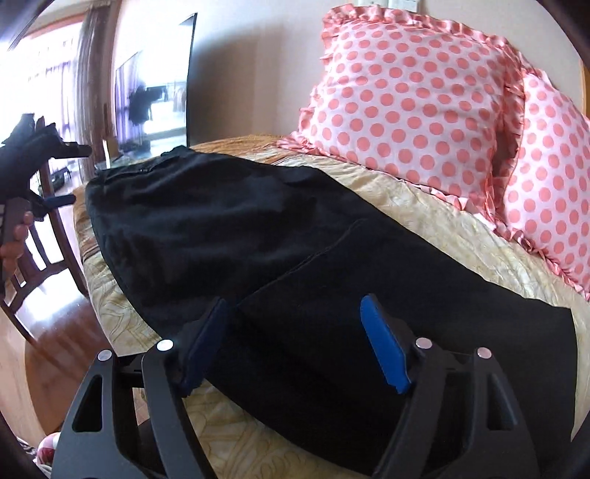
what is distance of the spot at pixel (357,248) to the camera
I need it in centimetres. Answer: Estimated at 19.0 cm.
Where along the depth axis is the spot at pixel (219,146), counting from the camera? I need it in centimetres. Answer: Estimated at 49.0 cm.
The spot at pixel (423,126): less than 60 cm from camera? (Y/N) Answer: Y
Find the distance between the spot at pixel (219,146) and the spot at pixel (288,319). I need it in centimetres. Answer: Roughly 48.4 cm in a straight line.
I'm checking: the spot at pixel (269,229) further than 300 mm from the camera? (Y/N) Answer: N
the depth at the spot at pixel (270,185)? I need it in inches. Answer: Its depth is about 10.3 in.
